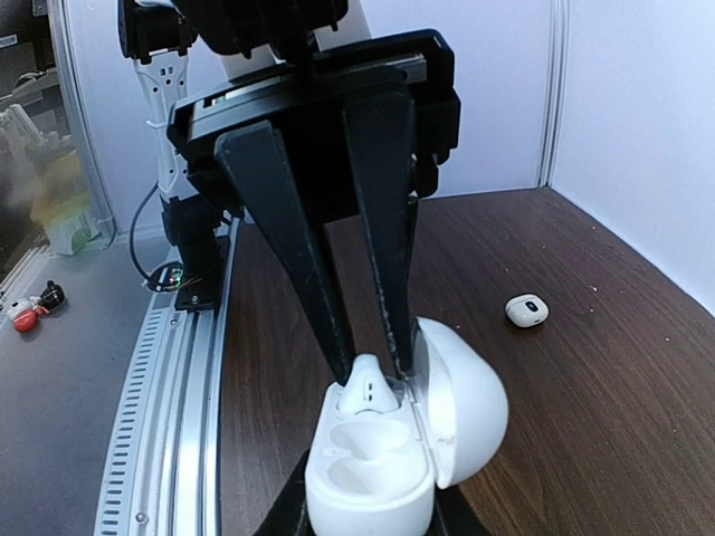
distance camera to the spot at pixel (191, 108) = 11.3 cm
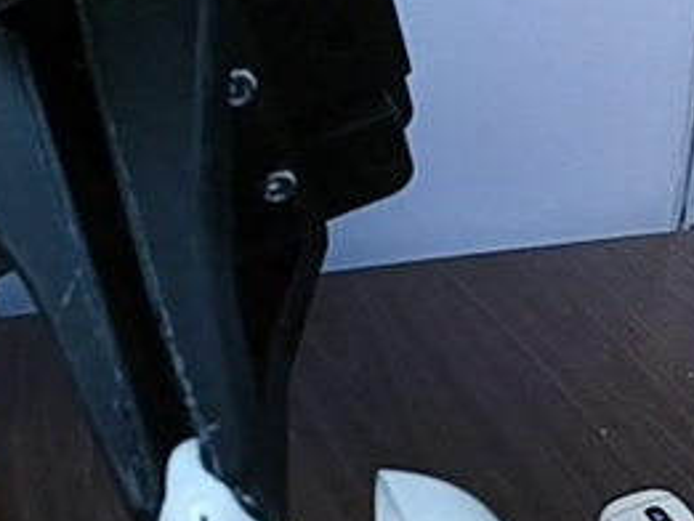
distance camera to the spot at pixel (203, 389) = 10.0 cm
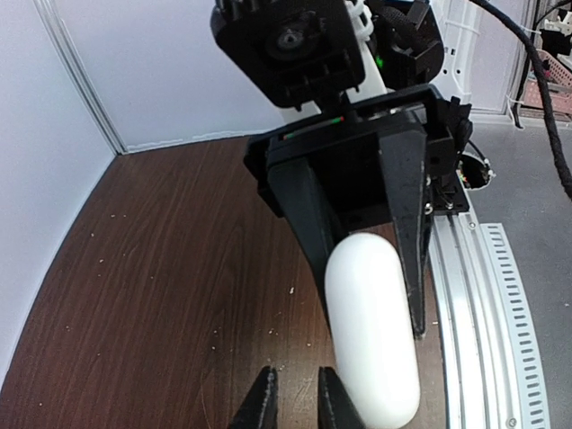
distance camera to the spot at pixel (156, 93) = 64.5 cm
